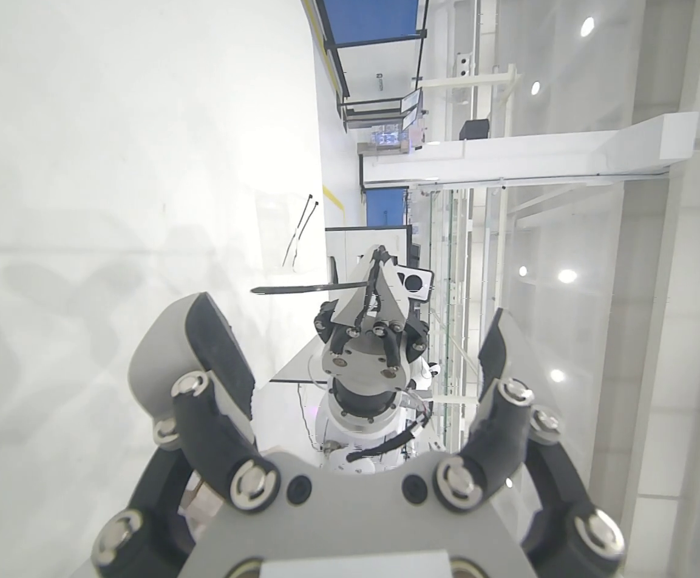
**Does the gap between the lens and the spot at pixel (x=541, y=71) exceed 2m? (yes/no)**
Yes.

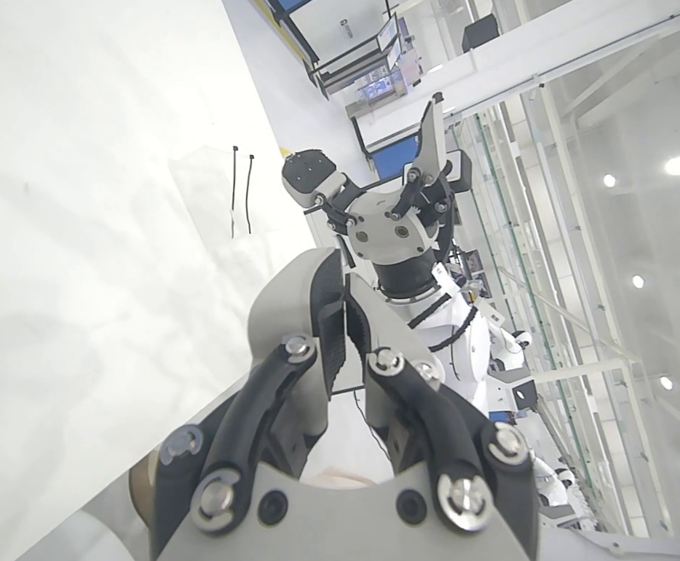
**Does the gap between the lens and the spot at pixel (x=60, y=151) exceed 0.51m? (yes/no)**
No.

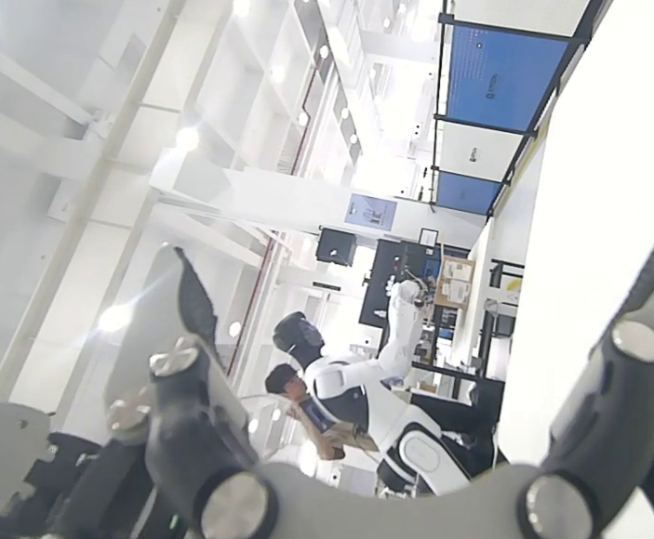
**Does the gap between the lens and the spot at pixel (x=86, y=361) exceed 10m? (yes/no)**
No.

